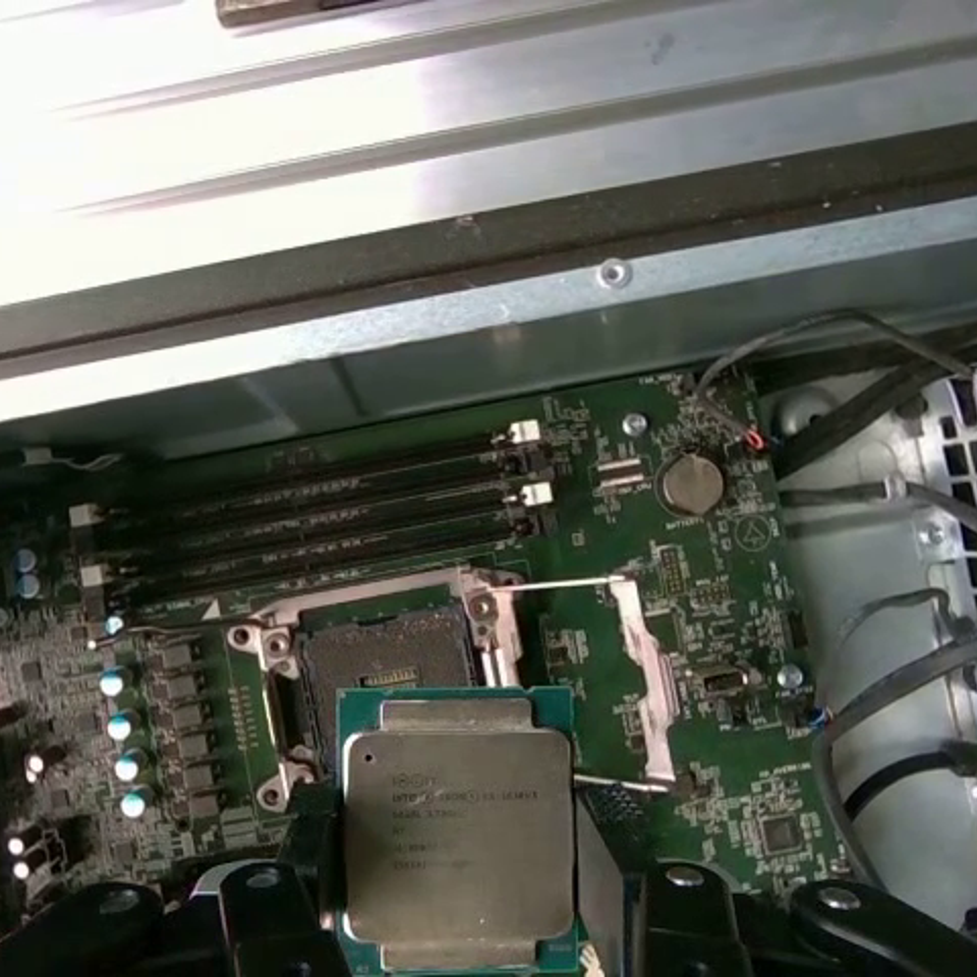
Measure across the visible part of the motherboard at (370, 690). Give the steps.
Physical size ≈ 27.7 cm
Opposite edges: (3, 752), (796, 620)
Size in the image = √((796 - 3)² + (752 - 620)²) = 804 px
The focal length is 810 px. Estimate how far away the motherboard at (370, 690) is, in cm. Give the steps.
Depth = focal length × physical size / size in the image = 810 × 27.7 / 804 = 27.9 cm
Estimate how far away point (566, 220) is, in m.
0.13
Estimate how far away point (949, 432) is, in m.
0.28
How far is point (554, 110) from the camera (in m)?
0.29
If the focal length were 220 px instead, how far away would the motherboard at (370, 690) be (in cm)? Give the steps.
Depth = focal length × physical size / size in the image = 220 × 27.7 / 804 = 7.6 cm
